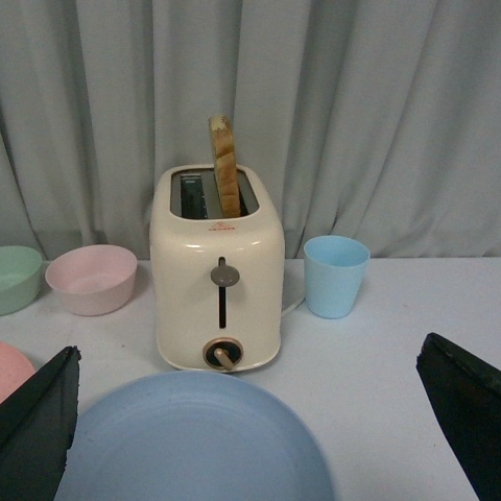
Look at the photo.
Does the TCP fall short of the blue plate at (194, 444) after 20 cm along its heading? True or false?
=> false
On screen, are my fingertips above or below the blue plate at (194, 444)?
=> In the frame, the fingertips are above the blue plate at (194, 444).
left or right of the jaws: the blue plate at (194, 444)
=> My answer: left.
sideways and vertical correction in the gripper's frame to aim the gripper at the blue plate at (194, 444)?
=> Go 1.2 cm to the left and 25.1 cm down.
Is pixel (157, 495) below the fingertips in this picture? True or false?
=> True.
